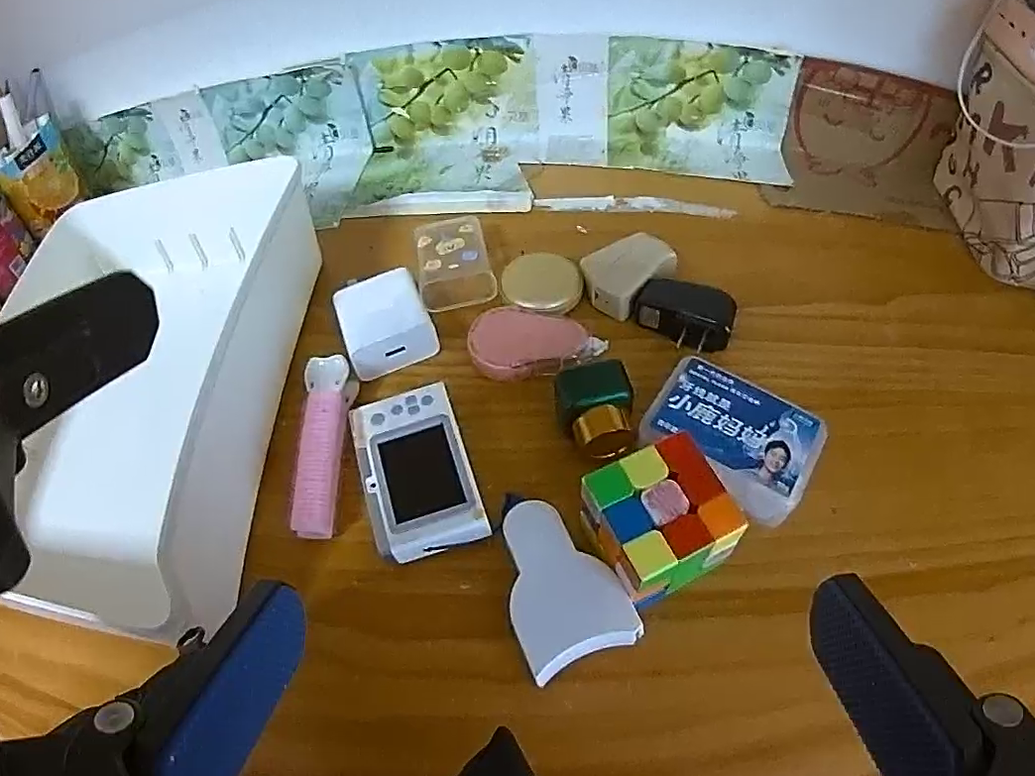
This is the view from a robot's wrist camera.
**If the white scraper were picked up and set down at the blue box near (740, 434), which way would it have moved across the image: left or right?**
right

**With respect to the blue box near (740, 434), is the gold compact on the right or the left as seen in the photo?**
left

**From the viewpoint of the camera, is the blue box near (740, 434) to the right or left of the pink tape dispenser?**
right

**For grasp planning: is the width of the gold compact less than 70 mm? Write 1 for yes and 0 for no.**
1

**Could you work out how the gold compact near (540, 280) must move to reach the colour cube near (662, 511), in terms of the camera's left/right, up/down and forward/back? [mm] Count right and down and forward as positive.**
[56, 125, -130]

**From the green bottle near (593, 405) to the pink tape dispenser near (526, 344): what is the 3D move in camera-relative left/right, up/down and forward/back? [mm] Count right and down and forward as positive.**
[-36, -36, 46]

